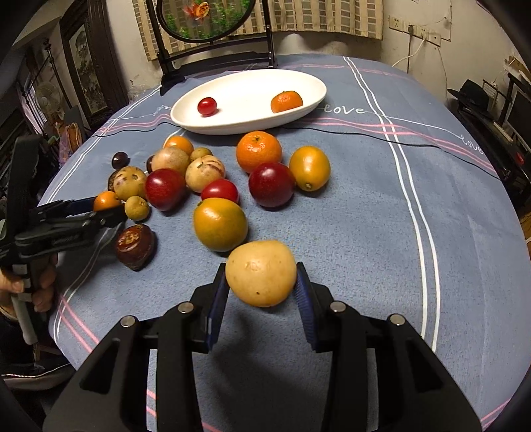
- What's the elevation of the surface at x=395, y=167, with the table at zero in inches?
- Around 0.0 inches.
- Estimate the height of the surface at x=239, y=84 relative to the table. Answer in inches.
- Around 0.8 inches.
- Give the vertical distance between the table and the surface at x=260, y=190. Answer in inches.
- Around 0.8 inches.
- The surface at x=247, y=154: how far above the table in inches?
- Around 1.0 inches.
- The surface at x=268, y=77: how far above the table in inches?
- Around 1.0 inches.
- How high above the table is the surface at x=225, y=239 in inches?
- Around 0.8 inches.
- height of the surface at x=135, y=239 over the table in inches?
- Around 0.6 inches.
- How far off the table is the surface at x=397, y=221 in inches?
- Around 0.0 inches.
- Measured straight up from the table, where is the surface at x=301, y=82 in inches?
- Around 1.0 inches.
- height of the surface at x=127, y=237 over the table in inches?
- Around 0.6 inches.
